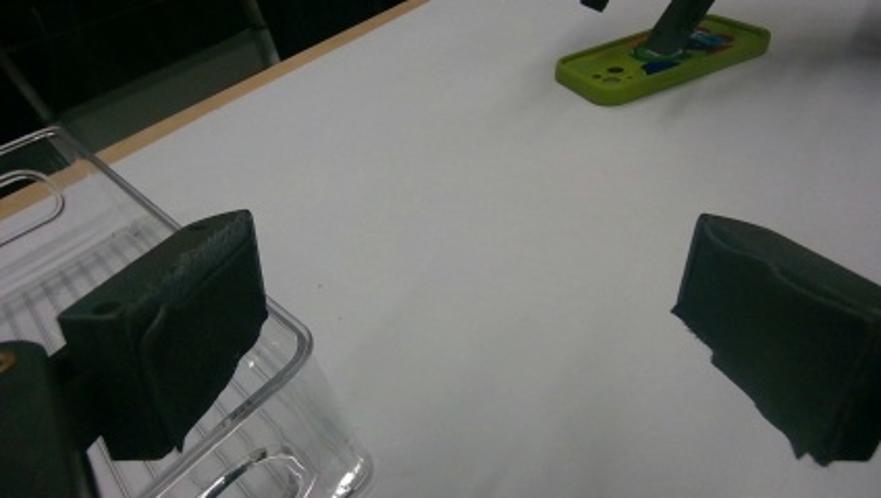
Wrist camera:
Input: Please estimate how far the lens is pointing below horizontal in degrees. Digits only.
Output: 42
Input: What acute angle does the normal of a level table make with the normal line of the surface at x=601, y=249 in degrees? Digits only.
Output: 0
